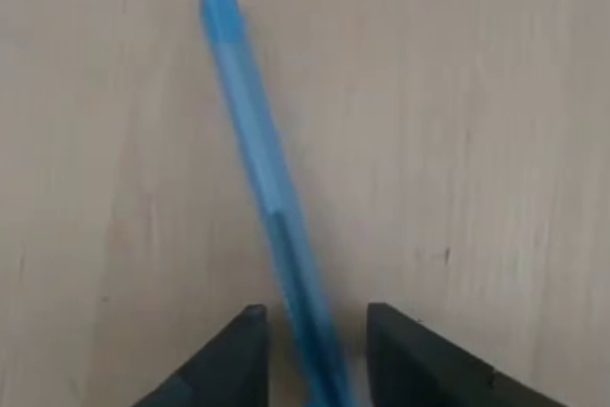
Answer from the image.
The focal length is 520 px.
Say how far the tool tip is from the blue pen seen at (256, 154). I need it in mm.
40 millimetres
